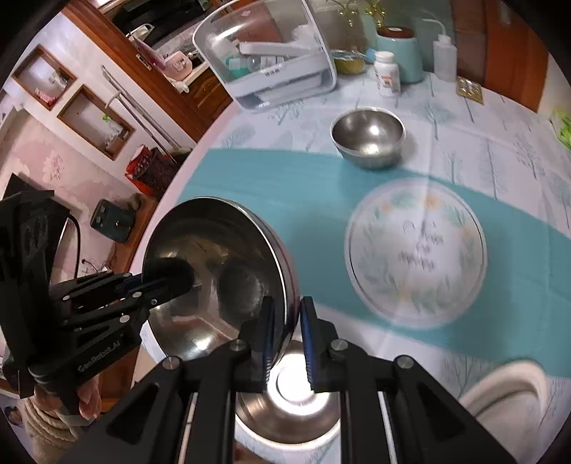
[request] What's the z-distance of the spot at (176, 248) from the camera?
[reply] Approx. 6.1 inches
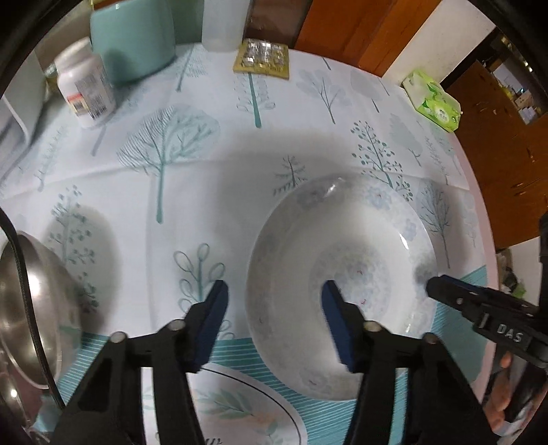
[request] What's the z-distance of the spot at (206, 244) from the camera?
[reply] Approx. 5.8 inches
